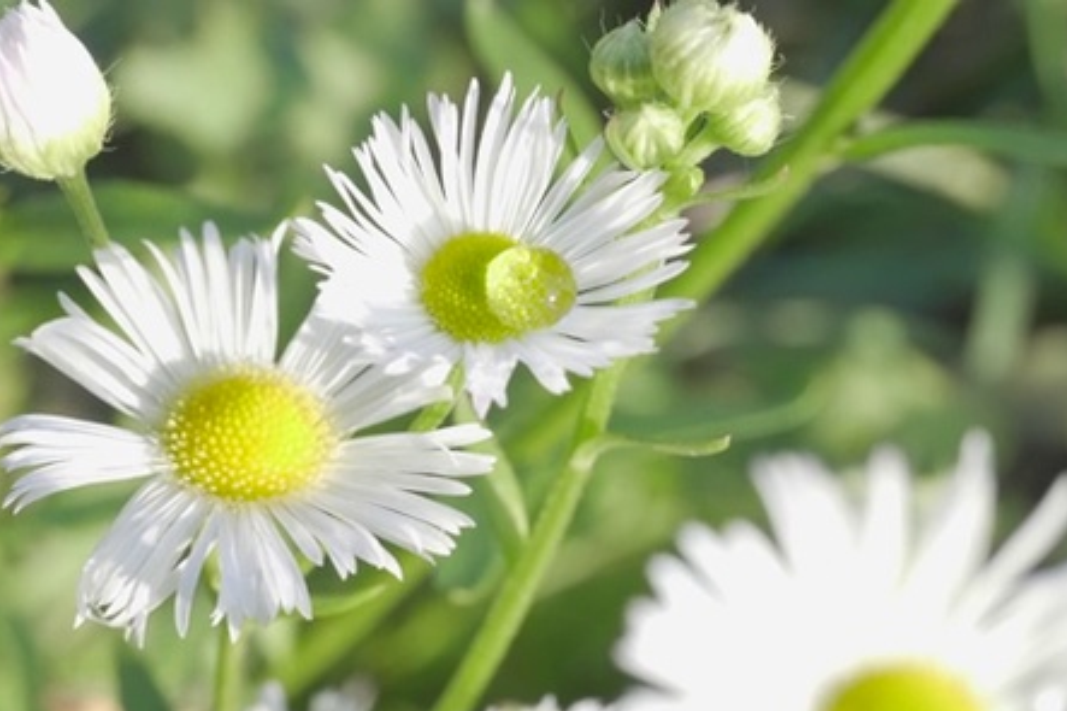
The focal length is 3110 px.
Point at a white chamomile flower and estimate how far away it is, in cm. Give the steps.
Location: (230, 442)
Edge pixels: (22, 345), (456, 533)
Apparent span = sqrt((456 - 22)^2 + (533 - 345)^2) = 473 px
True span: about 1.9 cm
Distance from the camera = focal length * true span / apparent span = 3110 * 1.9 / 473 = 12.5 cm
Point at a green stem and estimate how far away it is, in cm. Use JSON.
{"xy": [521, 574], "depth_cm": 12.9}
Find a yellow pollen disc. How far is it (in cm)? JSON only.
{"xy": [249, 437], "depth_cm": 12.7}
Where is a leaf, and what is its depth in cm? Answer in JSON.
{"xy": [1046, 155], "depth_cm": 14.1}
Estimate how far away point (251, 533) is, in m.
0.124
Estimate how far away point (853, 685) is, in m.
0.124
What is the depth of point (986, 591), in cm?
12.3
